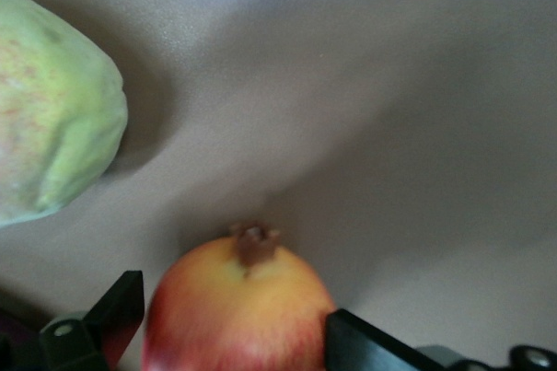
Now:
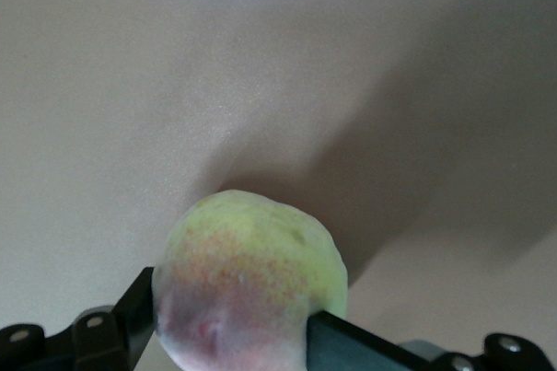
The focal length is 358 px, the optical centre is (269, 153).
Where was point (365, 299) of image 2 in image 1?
[150, 175]
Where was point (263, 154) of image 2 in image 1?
out of view
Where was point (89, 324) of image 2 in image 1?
on the gripper
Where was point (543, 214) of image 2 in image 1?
[337, 115]
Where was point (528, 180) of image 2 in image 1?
[331, 74]
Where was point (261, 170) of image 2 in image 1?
out of view
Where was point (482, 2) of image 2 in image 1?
out of view
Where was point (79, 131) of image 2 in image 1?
out of view
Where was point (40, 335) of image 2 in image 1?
on the gripper
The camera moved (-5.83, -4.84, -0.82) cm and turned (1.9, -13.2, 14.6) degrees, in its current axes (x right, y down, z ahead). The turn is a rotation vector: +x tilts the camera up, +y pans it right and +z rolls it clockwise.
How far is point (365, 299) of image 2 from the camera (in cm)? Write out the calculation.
In image 1: (150, 175)
Lens distortion: small
With the camera's turn undone = (150, 175) rotated by (-1.9, 13.2, -14.6) degrees = (246, 204)
Disparity in x = 246 - 365 = -119 px
Pixels from centre = 246 - 269 = -23 px
Depth = (focal length * move right - pixels from centre * move ahead) / disparity = (358 * (-5.83) - (-23) * (-0.82)) / (-119) = (-2087.14 - 18.86) / (-119) = -2106 / (-119) = 17.7 cm
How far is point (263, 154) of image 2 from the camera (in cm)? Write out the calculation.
In image 1: out of view, so can't triangulate
Depth by eye: about 16.2 cm
